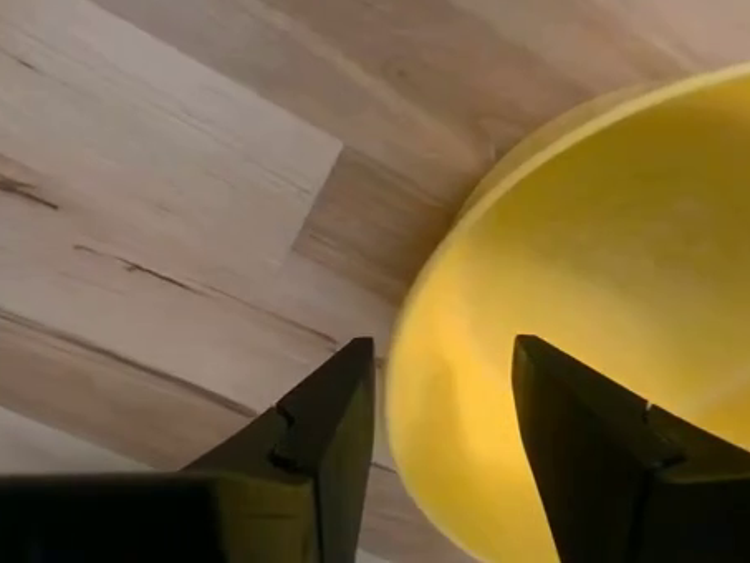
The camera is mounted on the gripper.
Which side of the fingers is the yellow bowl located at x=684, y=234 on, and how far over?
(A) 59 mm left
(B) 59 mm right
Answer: B
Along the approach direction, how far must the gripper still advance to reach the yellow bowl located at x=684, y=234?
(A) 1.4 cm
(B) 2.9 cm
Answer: B
